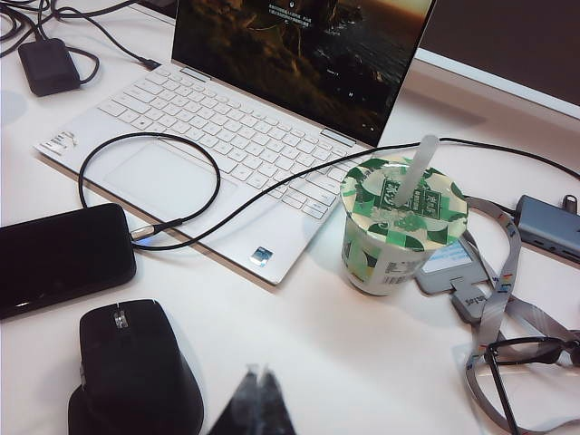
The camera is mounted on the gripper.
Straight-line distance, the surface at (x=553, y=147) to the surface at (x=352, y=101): 26.2 cm.
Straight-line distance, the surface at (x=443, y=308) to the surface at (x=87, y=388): 27.2 cm.
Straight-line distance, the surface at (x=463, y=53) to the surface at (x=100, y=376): 56.3 cm.
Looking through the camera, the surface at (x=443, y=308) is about 35.2 cm away.
